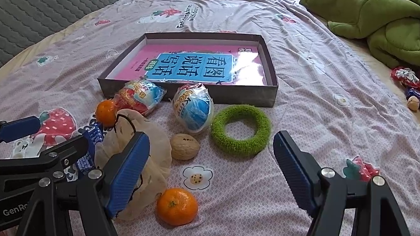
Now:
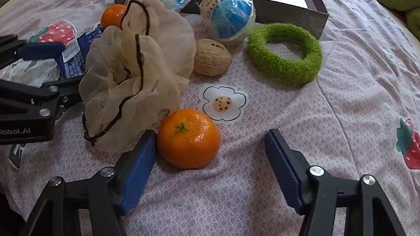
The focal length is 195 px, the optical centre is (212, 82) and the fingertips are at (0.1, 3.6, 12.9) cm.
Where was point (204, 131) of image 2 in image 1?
[187, 202]
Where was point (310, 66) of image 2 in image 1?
[258, 141]
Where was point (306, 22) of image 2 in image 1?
[259, 95]
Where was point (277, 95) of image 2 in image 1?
[235, 166]
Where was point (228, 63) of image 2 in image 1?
[197, 150]
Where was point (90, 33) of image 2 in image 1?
[91, 131]
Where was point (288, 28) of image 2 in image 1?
[242, 109]
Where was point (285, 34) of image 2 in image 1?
[241, 113]
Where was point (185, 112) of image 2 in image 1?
[172, 192]
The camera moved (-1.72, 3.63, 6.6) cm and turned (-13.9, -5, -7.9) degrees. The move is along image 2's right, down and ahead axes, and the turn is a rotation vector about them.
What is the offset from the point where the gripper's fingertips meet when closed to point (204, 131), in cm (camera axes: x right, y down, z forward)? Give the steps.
In image 1: (187, 202)
Lens distortion: too large to triangulate
Depth by eye ≈ 10.5 cm
Right of the camera = (x − centre x) × depth / focal length = (204 − 212) × 10.5 / 195 = -0.4 cm
Down from the camera = (y − centre y) × depth / focal length = (131 − 82) × 10.5 / 195 = 2.6 cm
From the fingertips = (right, down, depth) − fingertips = (-0.4, 2.6, 10.5) − (0.1, 3.6, 12.9) = (-0.5, -1.0, -2.4) cm
Between the fingers? maybe
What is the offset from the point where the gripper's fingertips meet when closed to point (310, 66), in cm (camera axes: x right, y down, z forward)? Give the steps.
In image 1: (258, 141)
Lens distortion: too large to triangulate
Depth by eye ≈ 14.7 cm
Right of the camera ≈ 8.1 cm
Down from the camera ≈ -1.3 cm
From the fingertips = (right, down, depth) − fingertips = (8.1, -1.3, 14.7) − (0.1, 3.6, 12.9) = (8.0, -4.9, 1.8) cm
Between the fingers? no
